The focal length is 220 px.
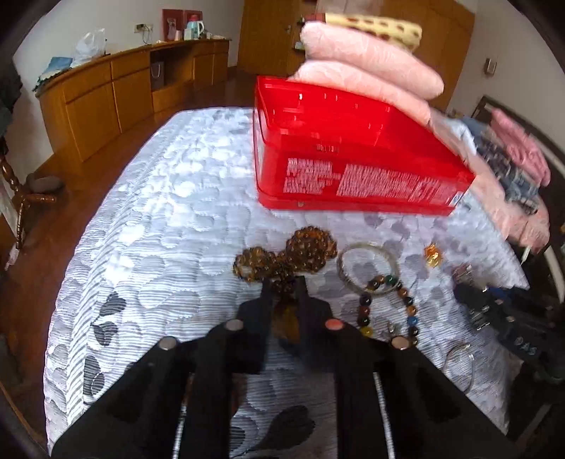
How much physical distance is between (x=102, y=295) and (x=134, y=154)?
4.106 feet

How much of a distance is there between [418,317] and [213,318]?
0.466 ft

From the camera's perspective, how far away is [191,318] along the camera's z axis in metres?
0.111

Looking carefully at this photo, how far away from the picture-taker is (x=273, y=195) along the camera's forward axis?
16.6cm

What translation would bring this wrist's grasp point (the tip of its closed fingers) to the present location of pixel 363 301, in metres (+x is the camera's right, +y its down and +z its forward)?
(0.053, 0.011, 0.001)

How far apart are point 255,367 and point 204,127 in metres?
0.295

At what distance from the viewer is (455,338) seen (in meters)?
0.119

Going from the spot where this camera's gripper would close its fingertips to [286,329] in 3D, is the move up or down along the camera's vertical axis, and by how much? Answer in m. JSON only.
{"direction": "down", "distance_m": 0.018}

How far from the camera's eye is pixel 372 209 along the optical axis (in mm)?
192

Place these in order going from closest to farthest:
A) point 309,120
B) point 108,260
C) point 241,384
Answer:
point 241,384 < point 108,260 < point 309,120

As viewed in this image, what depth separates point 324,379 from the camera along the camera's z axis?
99mm

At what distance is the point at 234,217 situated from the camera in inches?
6.56

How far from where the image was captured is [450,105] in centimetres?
218.3

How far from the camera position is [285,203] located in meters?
0.173

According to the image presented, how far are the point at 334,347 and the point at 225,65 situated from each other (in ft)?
9.758

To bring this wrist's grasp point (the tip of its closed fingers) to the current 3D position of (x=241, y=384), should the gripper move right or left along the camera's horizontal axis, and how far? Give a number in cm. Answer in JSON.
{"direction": "left", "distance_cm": 2.2}

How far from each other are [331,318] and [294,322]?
33mm

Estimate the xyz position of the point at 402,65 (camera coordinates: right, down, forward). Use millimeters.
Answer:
(476, -671, 584)

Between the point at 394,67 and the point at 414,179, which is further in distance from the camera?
the point at 394,67

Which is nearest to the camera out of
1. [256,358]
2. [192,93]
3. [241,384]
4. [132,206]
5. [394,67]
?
[256,358]

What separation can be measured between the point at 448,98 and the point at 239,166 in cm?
380.2

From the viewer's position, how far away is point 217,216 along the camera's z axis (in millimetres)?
164

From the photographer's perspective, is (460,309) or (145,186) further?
(145,186)

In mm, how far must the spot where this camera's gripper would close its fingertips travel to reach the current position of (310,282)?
20

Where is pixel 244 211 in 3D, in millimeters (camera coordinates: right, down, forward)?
(-32, -16, 172)

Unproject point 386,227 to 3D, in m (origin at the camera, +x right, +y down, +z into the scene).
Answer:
(0.095, -0.005, 0.187)

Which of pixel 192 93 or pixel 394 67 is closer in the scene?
pixel 394 67
